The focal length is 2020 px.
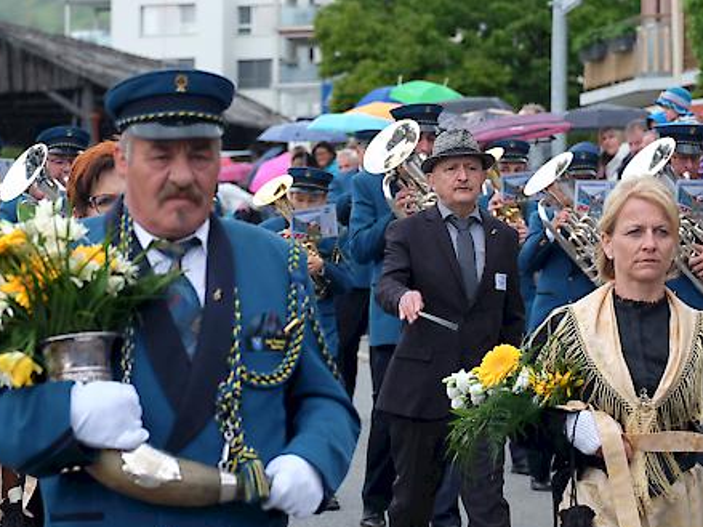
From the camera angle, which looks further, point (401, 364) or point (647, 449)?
point (401, 364)

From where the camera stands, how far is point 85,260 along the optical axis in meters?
4.45

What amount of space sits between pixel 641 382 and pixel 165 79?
2063 mm

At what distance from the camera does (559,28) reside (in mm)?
24517

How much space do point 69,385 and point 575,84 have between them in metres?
44.7

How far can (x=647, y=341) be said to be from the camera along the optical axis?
6.17 meters

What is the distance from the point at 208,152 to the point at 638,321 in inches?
78.4

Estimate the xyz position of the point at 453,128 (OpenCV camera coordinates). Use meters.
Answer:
(0.49, -0.64, 9.55)

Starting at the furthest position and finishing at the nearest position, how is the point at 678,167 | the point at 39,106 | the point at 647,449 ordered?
the point at 39,106, the point at 678,167, the point at 647,449

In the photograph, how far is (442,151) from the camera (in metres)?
9.22

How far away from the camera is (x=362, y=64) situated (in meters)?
46.9

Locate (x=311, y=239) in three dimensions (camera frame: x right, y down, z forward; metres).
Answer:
(-0.23, -0.14, 11.83)

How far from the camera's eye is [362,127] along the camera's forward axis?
825 inches

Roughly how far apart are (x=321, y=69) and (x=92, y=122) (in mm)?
8354

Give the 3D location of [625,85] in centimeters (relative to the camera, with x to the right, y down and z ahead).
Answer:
(575, -374, 4236)

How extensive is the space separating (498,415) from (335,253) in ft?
18.3

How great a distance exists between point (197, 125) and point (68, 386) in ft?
2.35

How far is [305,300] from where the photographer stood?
15.9ft

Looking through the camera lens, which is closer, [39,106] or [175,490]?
[175,490]

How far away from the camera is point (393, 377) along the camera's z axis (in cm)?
928

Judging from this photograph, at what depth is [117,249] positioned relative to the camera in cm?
466

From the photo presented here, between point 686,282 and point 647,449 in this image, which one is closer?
point 647,449

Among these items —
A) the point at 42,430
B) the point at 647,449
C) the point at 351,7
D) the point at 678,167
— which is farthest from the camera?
the point at 351,7
